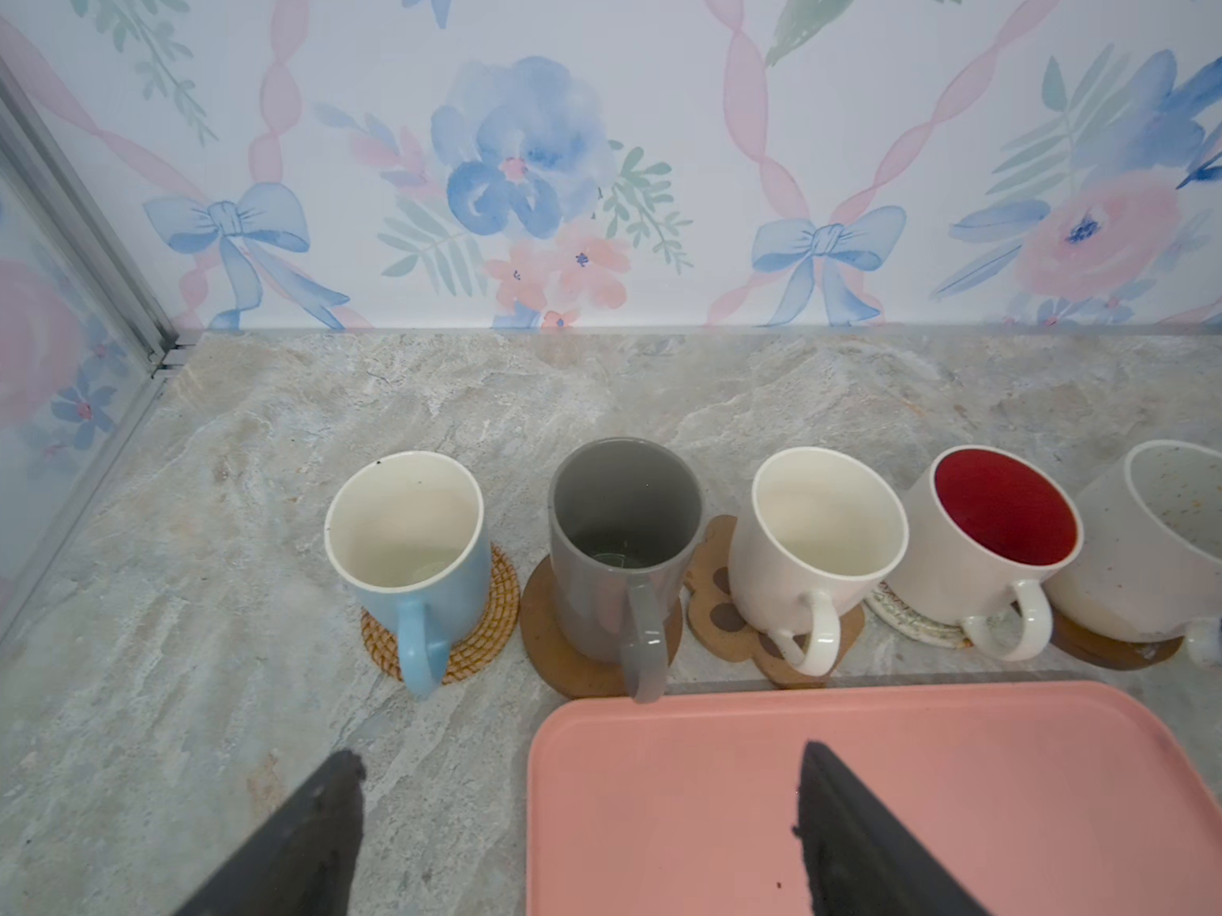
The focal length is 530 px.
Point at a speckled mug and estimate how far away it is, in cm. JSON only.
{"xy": [1191, 518], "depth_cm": 34.0}
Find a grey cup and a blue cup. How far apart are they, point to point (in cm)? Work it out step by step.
Grey cup: at (627, 498), depth ≈ 32.8 cm
Blue cup: at (406, 534), depth ≈ 34.5 cm
Difference in the image plane ≈ 14.3 cm
Depth difference = 34.5 − 32.8 = 1.7 cm
Straight-line distance = √(difference in the image plane² + depth difference²) = √(14.3² + 1.7²) = 14.4 cm
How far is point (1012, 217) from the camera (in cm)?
51.1
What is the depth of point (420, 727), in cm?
32.4
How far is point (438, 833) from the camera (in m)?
0.292
